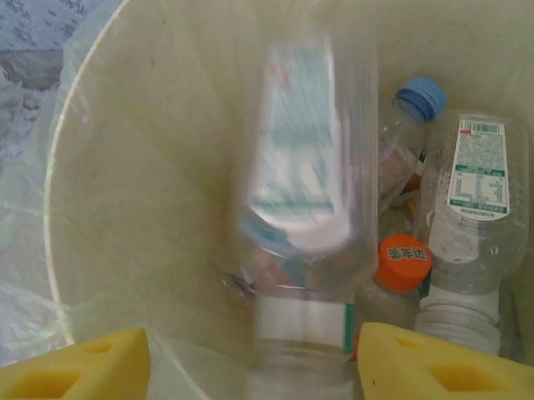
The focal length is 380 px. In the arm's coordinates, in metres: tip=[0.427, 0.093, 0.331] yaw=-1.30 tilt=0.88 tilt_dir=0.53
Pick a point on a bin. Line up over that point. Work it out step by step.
Bin: pixel (58, 208)
Spot straight below the gripper: (301, 349)
Gap right in the image ≈ -0.087 m
Gap up in the image ≈ 0.053 m
Image right, in the arm's axes = (cos(yaw), sin(yaw)) = (cos(-1.30), sin(-1.30)) = (0.267, -0.964)
Image up, in the arm's axes = (-sin(yaw), cos(yaw)) = (0.964, 0.267)
Move = gap right * image right + gap up * image up = -0.087 * (0.267, -0.964) + 0.053 * (0.964, 0.267) = (0.028, 0.098) m
Target = tip + move = (0.427, 0.093) + (0.028, 0.098) = (0.455, 0.191) m
Distance to move = sqrt(0.028^2 + 0.098^2) = 0.102 m
Lined up before moving (within 0.02 m)? 0.102 >= 0.02, so no
